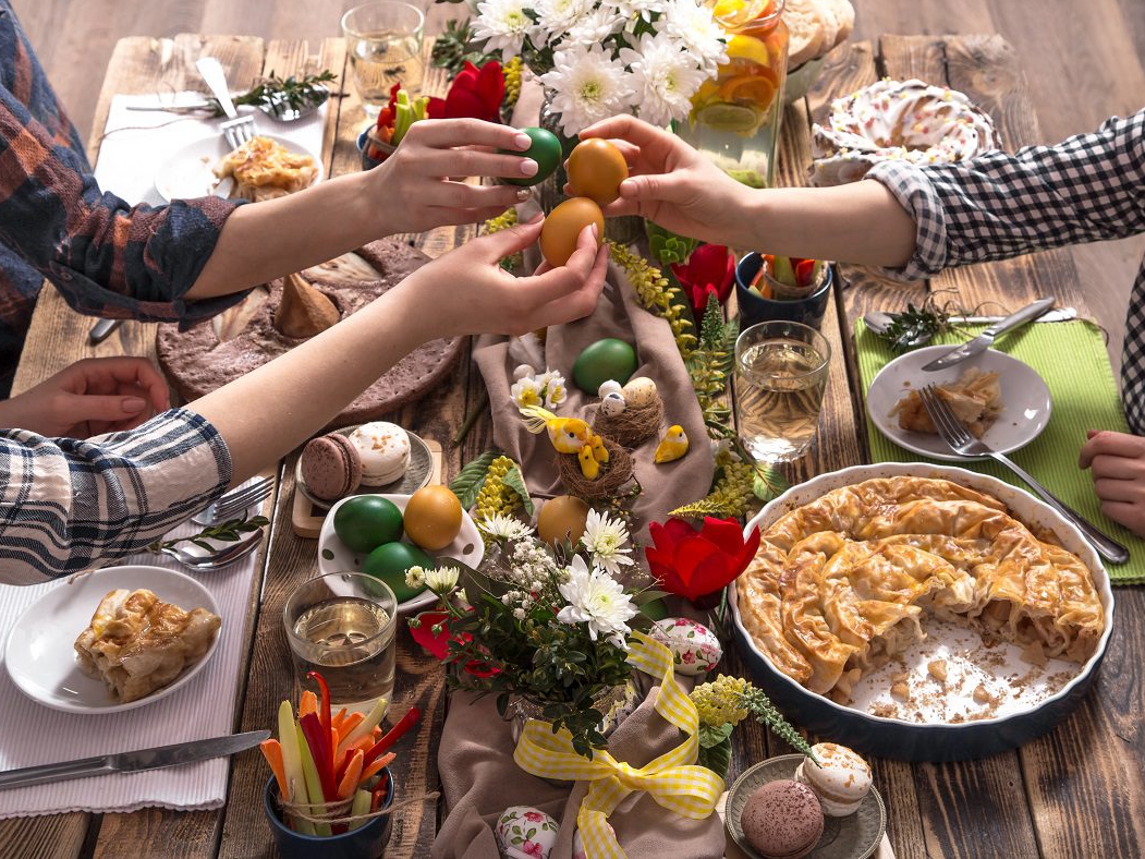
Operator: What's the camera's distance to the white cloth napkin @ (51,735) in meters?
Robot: 1.29 meters
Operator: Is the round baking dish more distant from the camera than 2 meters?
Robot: no
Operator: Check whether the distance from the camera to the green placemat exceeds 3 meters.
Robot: no
